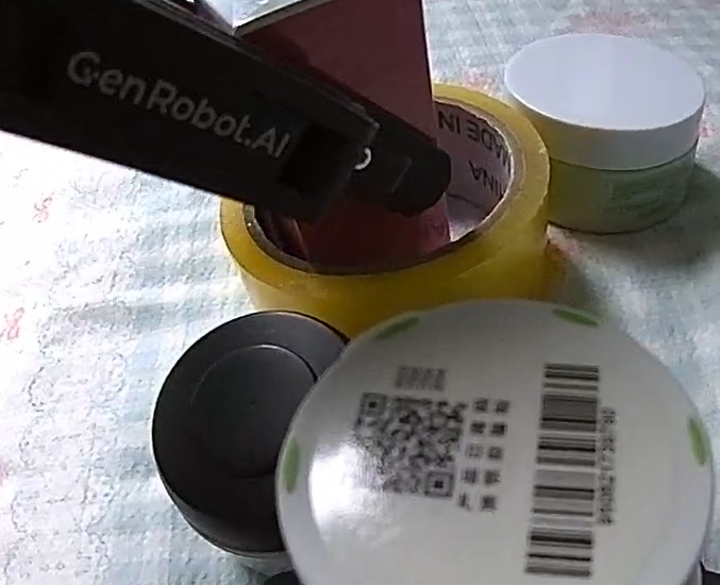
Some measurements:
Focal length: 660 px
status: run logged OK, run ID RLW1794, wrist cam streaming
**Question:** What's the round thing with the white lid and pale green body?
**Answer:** It's a small jar, like a cosmetic cream jar.

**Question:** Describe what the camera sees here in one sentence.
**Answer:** A black gripper marked GenRobot.AI reaches over a roll of yellowish tape with a dark red flat item standing in it, surrounded by round containers on a pale patterned cloth.

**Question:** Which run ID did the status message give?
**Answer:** RLW1794

**Question:** how far away is the point at [626, 580] from the tape at [392, 255]
Roughly is fine.
**Answer:** 12 centimeters

**Question:** How far does the point at [639, 494] sit from the point at [388, 18]? Roughly is fine.
**Answer:** 11 centimeters

**Question:** Given 5 centimeters, is the bottle at [494, 510] nearer the camera than that? Reply YES or NO.
**Answer:** NO

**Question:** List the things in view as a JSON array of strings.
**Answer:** ["black gripper", "roll of yellowish tape", "dark red flat item", "jar with white lid", "round container with black lid", "white round object with barcode and QR code", "patterned cloth"]

